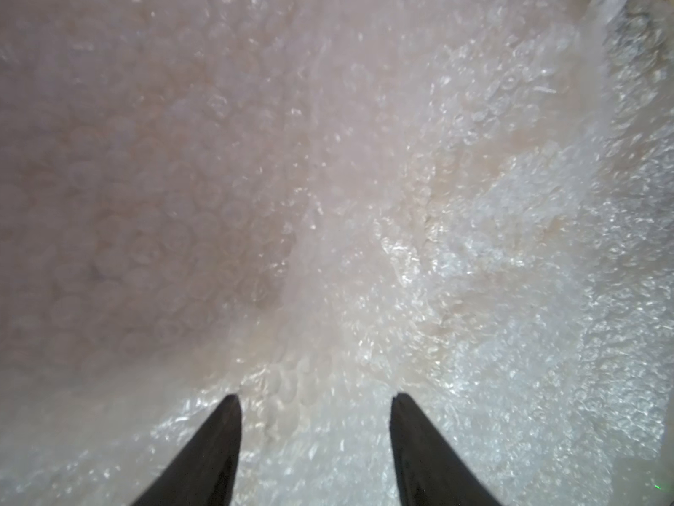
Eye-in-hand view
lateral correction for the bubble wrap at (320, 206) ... Right by 3 mm.
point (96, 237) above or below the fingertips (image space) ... Above.
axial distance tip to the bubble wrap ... 55 mm.
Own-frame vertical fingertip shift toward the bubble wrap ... Up.
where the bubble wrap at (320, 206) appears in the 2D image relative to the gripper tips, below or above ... Above.
